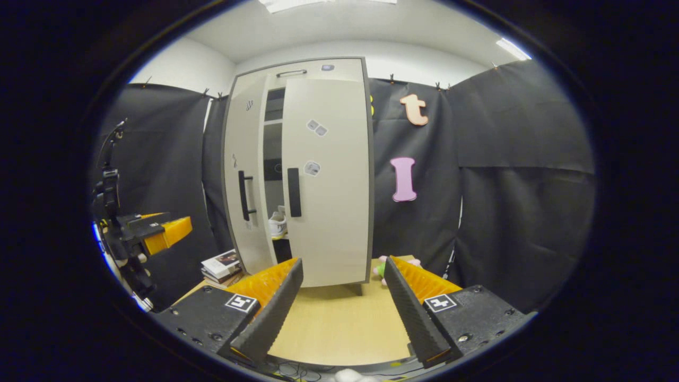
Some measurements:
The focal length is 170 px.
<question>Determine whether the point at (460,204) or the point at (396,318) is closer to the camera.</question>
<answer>the point at (396,318)</answer>
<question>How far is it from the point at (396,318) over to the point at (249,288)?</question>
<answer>about 24.7 inches</answer>
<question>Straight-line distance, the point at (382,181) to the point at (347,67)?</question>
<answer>about 30.5 inches</answer>
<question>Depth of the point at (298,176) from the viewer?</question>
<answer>about 17.5 inches</answer>
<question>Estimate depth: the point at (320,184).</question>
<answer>about 18.8 inches</answer>
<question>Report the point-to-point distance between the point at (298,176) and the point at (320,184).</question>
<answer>about 2.7 inches</answer>
